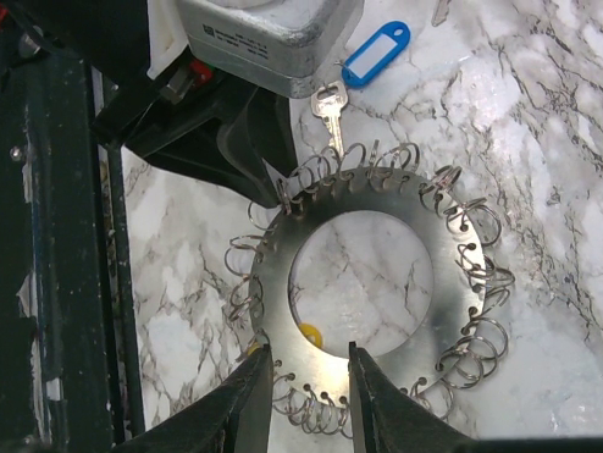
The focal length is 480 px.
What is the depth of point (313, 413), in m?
0.273
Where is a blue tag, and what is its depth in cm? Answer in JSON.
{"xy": [387, 43], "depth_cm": 28.9}
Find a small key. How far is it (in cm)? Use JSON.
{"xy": [330, 98], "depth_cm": 30.0}
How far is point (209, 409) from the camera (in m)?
0.097
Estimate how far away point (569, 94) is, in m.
0.249
